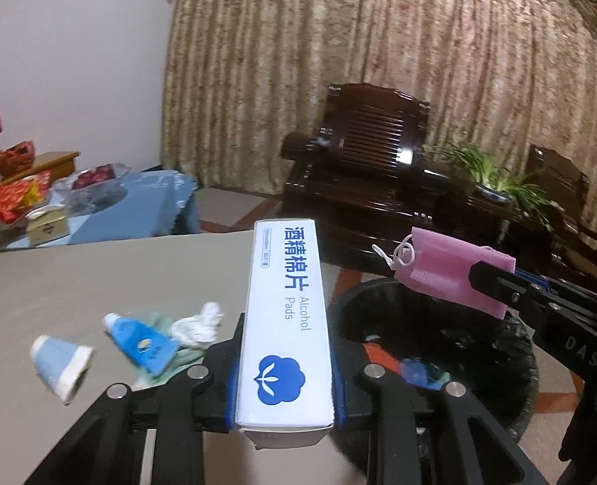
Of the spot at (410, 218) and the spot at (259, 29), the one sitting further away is the spot at (259, 29).
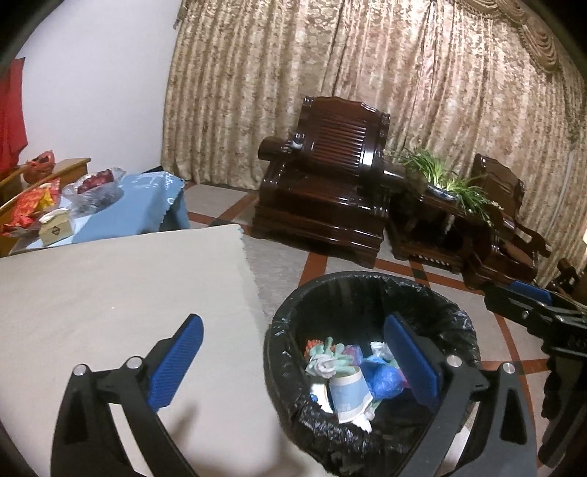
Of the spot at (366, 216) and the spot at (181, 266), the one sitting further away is the spot at (366, 216).
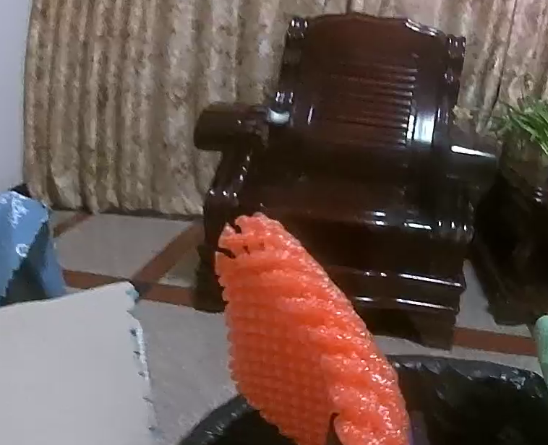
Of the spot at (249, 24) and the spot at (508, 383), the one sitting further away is the spot at (249, 24).
